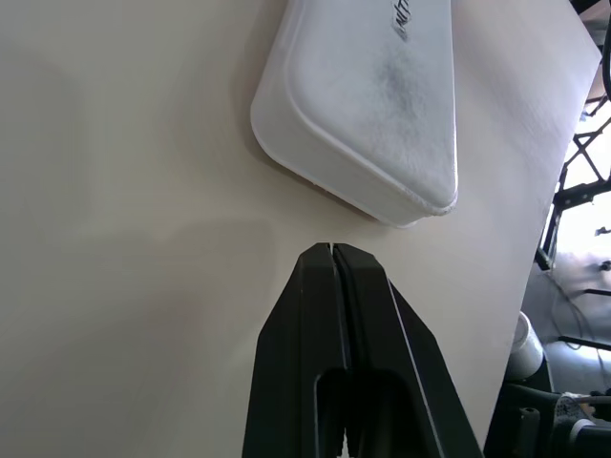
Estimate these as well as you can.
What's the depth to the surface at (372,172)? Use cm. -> 12 cm.
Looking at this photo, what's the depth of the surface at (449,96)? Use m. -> 0.16 m.
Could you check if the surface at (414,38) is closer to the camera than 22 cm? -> Yes.
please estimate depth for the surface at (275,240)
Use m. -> 0.13 m.
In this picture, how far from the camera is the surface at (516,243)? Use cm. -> 25 cm.
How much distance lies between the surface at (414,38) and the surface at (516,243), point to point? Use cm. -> 16 cm.
